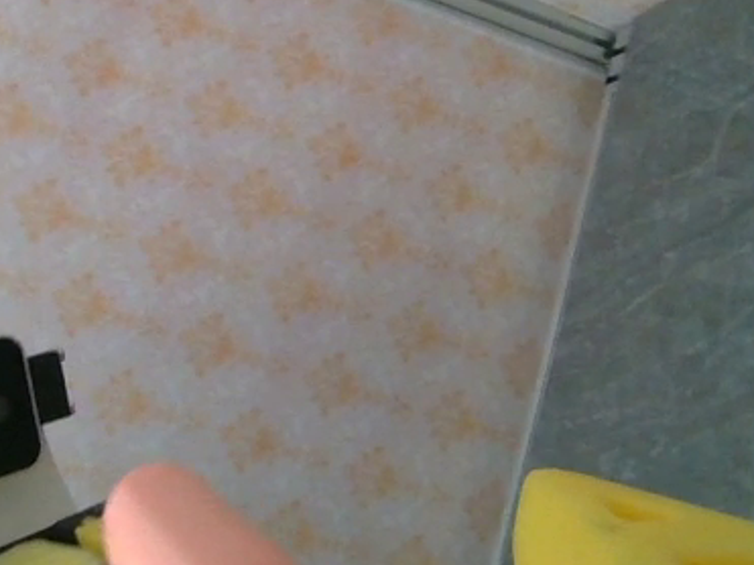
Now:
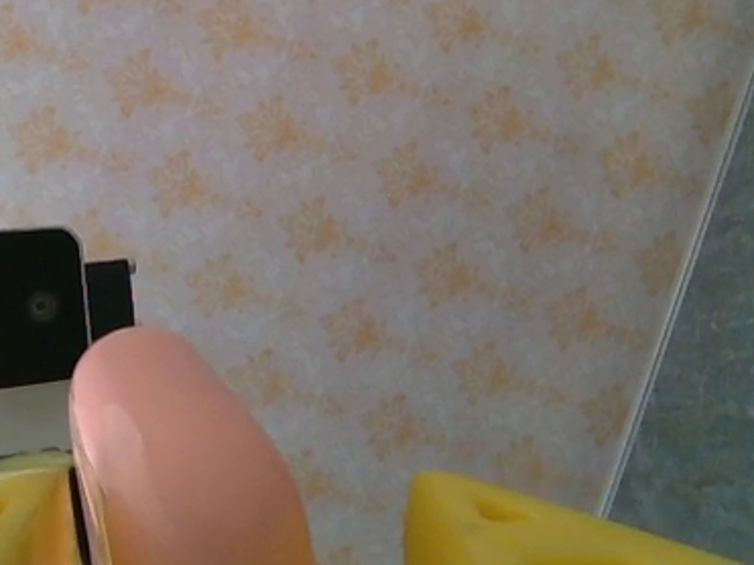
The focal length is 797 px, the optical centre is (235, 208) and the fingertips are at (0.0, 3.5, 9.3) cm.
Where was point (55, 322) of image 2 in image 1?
[8, 421]
